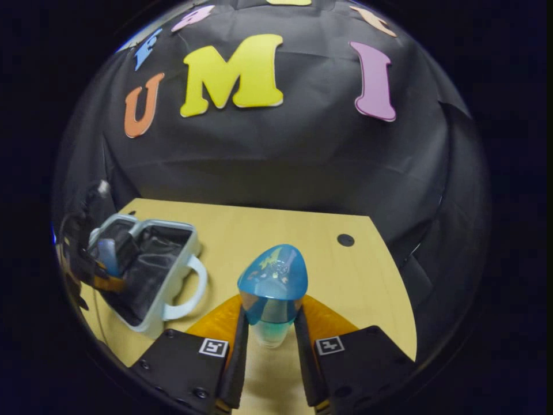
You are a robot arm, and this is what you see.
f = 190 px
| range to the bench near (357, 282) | 15 in |
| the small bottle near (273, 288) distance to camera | 3 in |
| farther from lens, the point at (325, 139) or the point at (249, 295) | the point at (325, 139) |
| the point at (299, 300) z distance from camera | 3 in |
